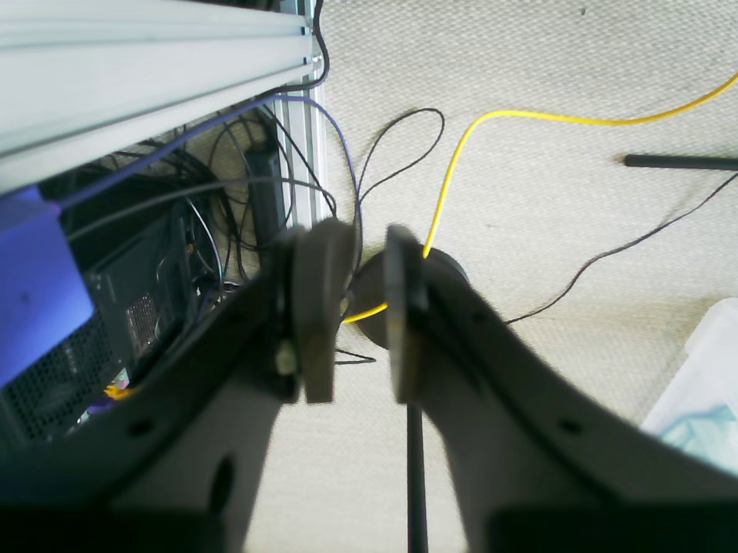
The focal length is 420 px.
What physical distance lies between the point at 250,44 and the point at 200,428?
326mm

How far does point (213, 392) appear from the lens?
0.212 feet

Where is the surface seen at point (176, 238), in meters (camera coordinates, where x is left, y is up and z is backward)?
(0.281, 0.055, -0.606)

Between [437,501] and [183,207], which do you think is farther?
[437,501]

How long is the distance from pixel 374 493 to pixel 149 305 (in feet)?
2.523

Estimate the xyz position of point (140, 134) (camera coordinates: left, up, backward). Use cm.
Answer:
(10.7, 6.6, -19.3)

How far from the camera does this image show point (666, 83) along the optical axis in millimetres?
548

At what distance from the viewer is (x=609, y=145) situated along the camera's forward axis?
59.3cm

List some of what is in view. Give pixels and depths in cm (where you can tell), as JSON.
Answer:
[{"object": "yellow cable", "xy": [557, 117]}, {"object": "floor", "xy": [557, 230], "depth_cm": 66.2}]

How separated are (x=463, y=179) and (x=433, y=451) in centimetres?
62.8

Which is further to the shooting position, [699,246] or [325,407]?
[325,407]

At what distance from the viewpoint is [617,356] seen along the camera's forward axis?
77.7 cm

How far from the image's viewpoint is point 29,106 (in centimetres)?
13.4

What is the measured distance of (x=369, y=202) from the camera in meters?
0.658

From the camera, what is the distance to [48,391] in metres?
0.400

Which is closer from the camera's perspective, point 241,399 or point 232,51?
point 241,399

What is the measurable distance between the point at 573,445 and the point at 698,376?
36.10 inches

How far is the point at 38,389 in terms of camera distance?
386mm
